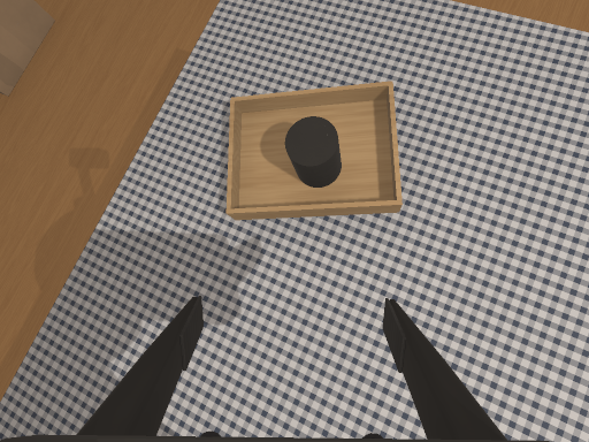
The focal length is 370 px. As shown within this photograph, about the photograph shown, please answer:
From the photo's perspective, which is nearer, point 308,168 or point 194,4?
point 308,168

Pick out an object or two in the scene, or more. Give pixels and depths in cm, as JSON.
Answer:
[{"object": "tray", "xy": [275, 174], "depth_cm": 35.1}, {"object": "cylinder", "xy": [314, 151], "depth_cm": 29.2}]

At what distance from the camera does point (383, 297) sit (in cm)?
31.2

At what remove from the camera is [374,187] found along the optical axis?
332 mm

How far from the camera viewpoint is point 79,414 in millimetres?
333

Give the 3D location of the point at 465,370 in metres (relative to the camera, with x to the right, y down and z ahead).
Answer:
(0.132, 0.115, 0.290)

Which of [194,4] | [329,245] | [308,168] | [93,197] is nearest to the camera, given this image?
[308,168]

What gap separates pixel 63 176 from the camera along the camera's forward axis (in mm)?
1261

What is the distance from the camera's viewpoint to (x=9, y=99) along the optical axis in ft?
4.527

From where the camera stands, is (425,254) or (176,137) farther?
(176,137)

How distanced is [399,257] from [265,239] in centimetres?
11.9

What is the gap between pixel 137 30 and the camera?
1.353 m

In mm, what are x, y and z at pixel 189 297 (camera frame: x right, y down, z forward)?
(-96, 70, 341)

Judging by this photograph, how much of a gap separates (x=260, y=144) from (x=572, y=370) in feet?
1.027

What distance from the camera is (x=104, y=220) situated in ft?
1.227

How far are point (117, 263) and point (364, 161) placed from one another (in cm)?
25.3

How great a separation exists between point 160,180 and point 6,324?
3.821ft

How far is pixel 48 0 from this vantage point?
1.463 m
